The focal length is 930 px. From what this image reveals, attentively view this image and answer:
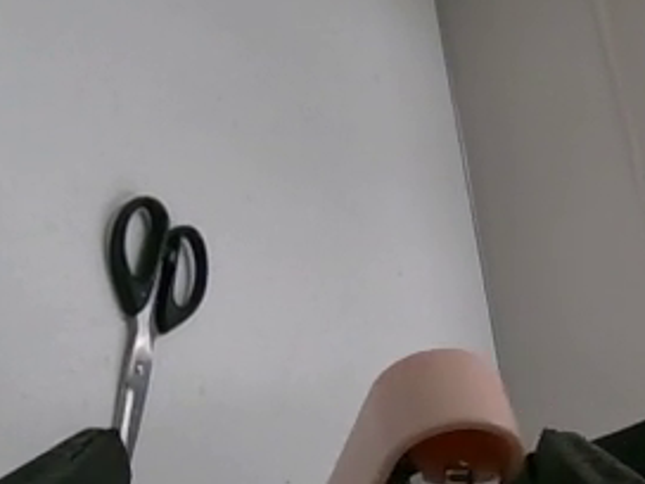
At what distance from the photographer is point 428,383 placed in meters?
0.134

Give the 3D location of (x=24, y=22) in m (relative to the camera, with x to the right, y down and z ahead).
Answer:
(-0.134, -0.098, 0.437)

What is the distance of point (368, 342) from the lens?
25.65 inches

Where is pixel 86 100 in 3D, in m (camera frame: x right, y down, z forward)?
(-0.112, -0.066, 0.459)

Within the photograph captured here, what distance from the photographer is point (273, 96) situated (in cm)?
61.5

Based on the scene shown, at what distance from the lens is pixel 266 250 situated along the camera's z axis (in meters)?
0.565

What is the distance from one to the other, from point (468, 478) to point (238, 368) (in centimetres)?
39.0

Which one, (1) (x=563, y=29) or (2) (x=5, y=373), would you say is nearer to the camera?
(2) (x=5, y=373)

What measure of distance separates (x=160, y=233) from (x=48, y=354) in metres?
0.095

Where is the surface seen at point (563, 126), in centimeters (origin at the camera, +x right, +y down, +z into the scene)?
(24.1, -11.4, 93.5)

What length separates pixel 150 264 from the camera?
464mm

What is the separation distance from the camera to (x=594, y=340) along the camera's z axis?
35.61 inches

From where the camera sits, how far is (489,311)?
3.112ft

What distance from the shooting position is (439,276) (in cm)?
78.8

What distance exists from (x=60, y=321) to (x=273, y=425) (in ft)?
0.540

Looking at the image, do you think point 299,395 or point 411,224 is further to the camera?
point 411,224

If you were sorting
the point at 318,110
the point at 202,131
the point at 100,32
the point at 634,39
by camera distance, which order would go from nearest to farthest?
the point at 100,32 < the point at 202,131 < the point at 318,110 < the point at 634,39

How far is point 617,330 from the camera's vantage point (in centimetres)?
89.4

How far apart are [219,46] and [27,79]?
0.540 feet

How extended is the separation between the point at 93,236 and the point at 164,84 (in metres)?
0.113

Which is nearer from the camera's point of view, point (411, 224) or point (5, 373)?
point (5, 373)

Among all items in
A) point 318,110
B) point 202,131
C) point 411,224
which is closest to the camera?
point 202,131

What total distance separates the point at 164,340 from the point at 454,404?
1.154 feet
